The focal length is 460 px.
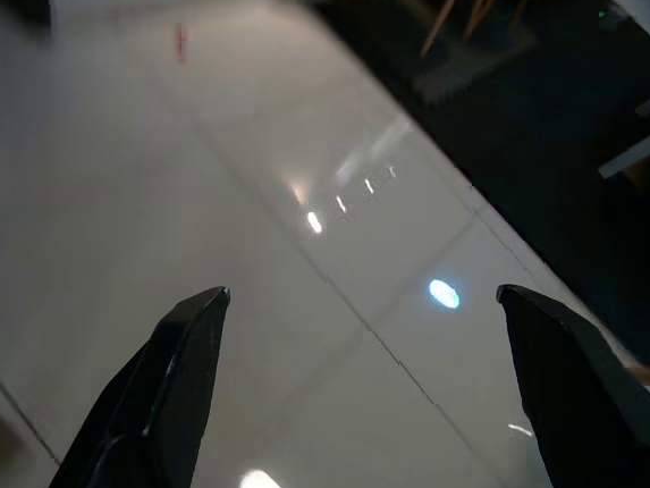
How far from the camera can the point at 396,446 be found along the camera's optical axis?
2.926 ft

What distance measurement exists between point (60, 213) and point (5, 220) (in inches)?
3.51

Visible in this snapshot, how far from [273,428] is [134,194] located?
0.51 m

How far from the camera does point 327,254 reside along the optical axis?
1.05 m

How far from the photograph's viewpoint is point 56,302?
2.674 feet

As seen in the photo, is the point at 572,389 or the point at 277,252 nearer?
the point at 572,389

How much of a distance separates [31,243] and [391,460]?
77.1 centimetres

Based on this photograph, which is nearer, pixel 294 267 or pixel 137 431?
pixel 137 431

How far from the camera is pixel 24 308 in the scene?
80.5 centimetres

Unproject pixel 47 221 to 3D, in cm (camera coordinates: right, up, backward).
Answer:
(-50.4, 4.0, -83.3)

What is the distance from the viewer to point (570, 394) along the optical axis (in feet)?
0.26

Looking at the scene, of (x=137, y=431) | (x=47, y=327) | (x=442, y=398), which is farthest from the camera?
(x=442, y=398)

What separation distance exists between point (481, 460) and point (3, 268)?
991 mm

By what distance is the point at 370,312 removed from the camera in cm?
102.7

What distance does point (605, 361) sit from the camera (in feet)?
0.25

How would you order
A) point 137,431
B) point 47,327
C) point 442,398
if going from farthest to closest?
1. point 442,398
2. point 47,327
3. point 137,431

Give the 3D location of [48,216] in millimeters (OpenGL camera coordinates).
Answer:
(-504, 51, -836)

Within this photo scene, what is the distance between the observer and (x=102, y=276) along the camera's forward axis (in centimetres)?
83.4

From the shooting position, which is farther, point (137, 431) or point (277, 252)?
point (277, 252)

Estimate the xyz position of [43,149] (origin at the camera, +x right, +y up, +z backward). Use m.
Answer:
(-0.529, 0.178, -0.861)

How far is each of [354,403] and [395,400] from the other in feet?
0.33

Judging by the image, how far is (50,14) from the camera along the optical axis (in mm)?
936

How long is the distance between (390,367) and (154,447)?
0.95 meters
